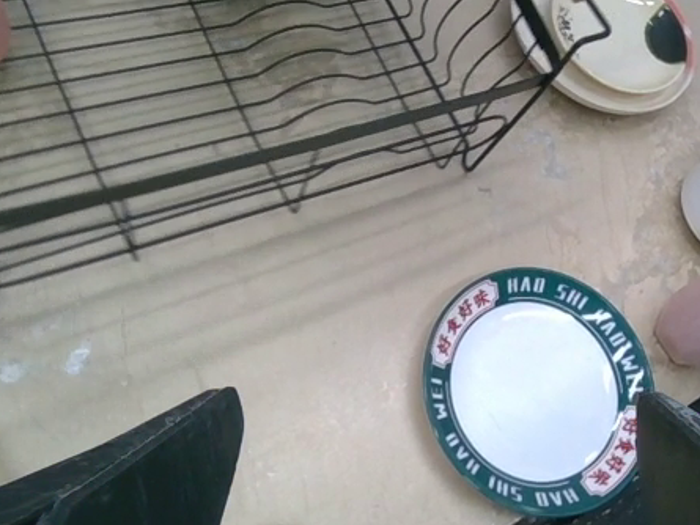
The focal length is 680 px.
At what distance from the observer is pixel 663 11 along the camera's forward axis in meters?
0.675

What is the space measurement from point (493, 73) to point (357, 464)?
39.2 cm

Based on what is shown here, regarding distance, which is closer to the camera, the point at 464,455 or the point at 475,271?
the point at 464,455

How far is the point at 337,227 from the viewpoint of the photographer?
0.564 metres

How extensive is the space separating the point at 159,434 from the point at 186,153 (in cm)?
47.3

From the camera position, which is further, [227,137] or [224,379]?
[227,137]

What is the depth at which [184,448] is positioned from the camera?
0.123 m

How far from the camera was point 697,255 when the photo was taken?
0.617 m

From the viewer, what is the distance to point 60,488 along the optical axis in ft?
0.314

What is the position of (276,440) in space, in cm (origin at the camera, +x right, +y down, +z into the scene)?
(-5.0, 12.7, 49.2)

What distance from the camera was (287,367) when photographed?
1.684 feet

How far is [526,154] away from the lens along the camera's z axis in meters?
0.626

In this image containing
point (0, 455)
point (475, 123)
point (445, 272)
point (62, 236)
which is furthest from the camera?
point (475, 123)

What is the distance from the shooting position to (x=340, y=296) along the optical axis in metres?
0.542

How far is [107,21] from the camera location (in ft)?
1.966

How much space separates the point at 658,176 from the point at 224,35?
16.86 inches

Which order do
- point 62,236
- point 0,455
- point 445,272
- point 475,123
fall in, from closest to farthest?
point 0,455 < point 62,236 < point 445,272 < point 475,123

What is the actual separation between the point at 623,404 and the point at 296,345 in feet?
0.888

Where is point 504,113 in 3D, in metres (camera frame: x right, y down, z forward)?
(0.148, -0.142, 0.639)

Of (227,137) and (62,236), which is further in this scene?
(227,137)

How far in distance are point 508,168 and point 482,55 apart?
0.125 meters

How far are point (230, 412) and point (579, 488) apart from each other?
0.429 meters

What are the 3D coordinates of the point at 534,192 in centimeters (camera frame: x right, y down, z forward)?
(17.1, -6.5, 61.1)
